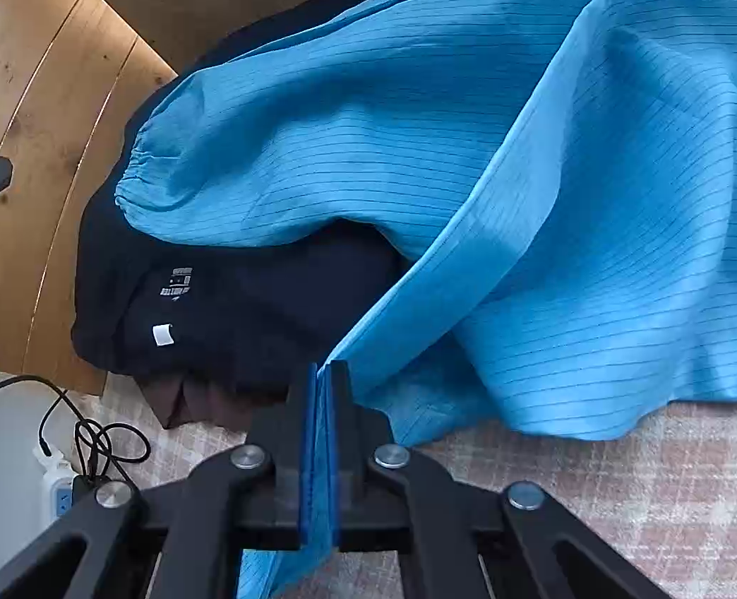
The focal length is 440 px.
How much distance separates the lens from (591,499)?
17.7cm

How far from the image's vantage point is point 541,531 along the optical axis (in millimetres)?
63

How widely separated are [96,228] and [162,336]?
0.466ft

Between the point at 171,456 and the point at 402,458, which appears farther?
the point at 171,456

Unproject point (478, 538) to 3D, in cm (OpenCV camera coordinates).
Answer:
(2.1, 4.3, 6.9)

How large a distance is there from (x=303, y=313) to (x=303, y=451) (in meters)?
0.147

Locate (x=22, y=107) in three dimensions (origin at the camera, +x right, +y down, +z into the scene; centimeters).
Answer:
(-35.1, -19.1, 30.8)

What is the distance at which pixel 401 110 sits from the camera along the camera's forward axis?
20.9 centimetres

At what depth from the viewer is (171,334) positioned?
11.21 inches

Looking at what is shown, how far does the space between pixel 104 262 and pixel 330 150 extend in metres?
0.240

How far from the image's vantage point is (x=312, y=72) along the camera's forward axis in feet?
0.674

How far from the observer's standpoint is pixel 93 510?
5.9cm

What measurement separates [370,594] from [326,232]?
21.5 centimetres

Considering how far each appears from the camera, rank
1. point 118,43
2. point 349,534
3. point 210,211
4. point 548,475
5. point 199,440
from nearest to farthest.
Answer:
1. point 349,534
2. point 548,475
3. point 210,211
4. point 199,440
5. point 118,43

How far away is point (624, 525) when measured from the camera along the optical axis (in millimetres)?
164

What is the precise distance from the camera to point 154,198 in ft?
0.889

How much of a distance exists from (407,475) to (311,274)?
0.537 ft

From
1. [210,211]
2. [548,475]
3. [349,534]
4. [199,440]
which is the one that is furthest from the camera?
[199,440]

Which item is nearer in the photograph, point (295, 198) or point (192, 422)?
point (295, 198)

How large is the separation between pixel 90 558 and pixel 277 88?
23.0 cm

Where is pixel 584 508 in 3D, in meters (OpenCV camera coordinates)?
(0.108, 0.104, 0.178)

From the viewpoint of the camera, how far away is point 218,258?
0.889ft

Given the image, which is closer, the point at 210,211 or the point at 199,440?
the point at 210,211
